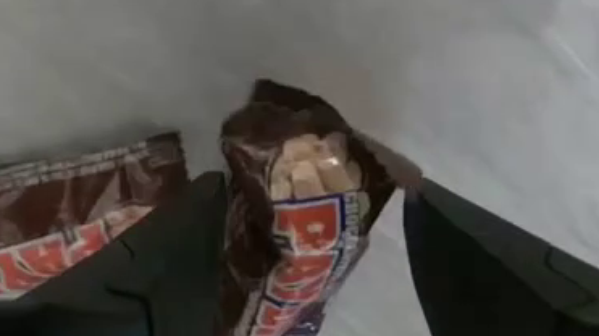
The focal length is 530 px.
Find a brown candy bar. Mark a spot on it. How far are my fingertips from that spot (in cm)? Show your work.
Where the fingertips would meet: pixel (320, 193), depth ≈ 10.9 cm
Brown candy bar: pixel (291, 225), depth ≈ 9.6 cm
Forward = object depth - fingertip depth = 9.6 - 10.9 = -1.3 cm
Right of the fingertips ≈ -0.7 cm
Down from the fingertips ≈ 0.4 cm
Distance = √(forward² + right² + down²) = √((-1.3)² + (-0.7)² + 0.4²) = 1.5 cm
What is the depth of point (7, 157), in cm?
12.4
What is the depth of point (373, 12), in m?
0.102
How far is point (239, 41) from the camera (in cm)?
10.6
